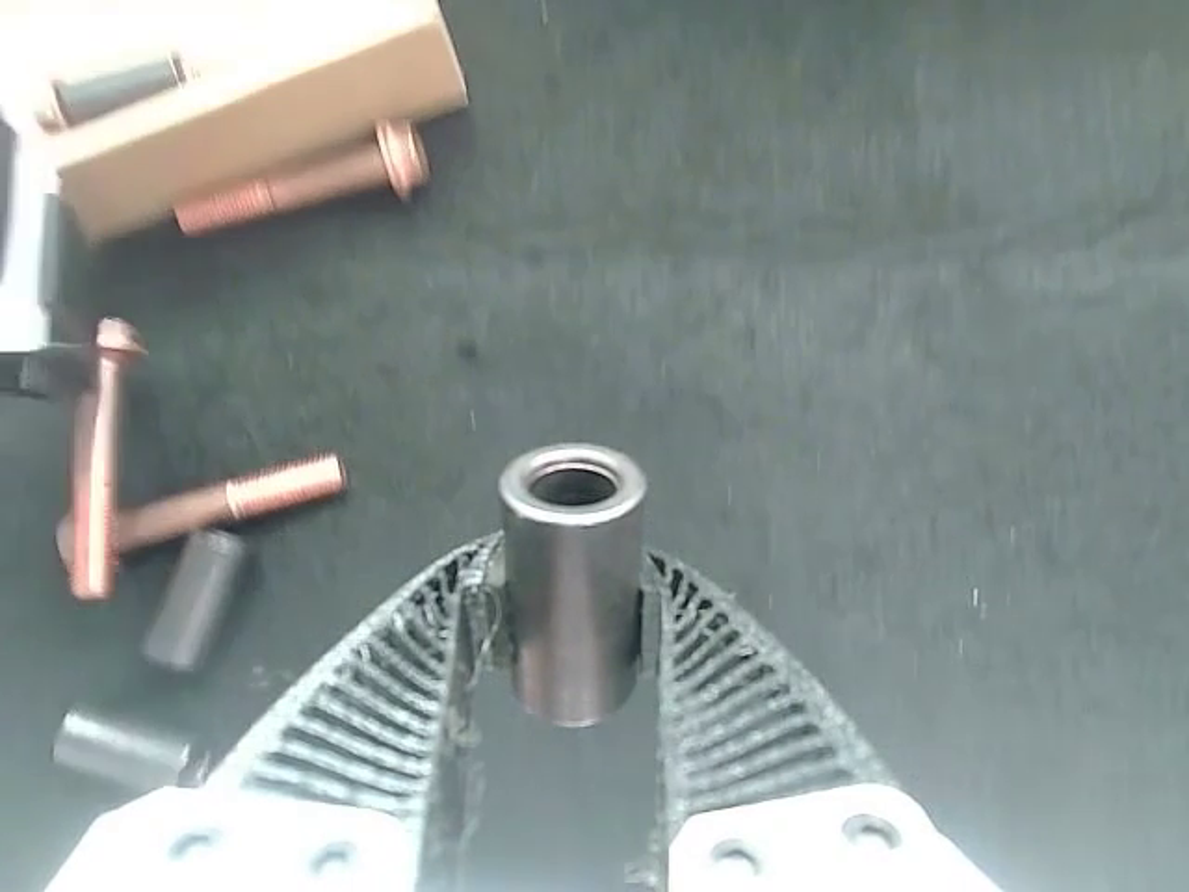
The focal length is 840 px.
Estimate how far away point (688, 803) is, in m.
0.083
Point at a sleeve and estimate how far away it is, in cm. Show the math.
Pixel: (573, 616)
Opposite edges: (573, 443), (573, 725)
Size in the image = 725 − 443 = 282 px
Real size ≈ 4.1 cm
Depth = focal length × real size / size in the image = 840 × 4.1 / 282 = 12.2 cm
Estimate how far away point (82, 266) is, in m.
0.259
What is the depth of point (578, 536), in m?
0.108
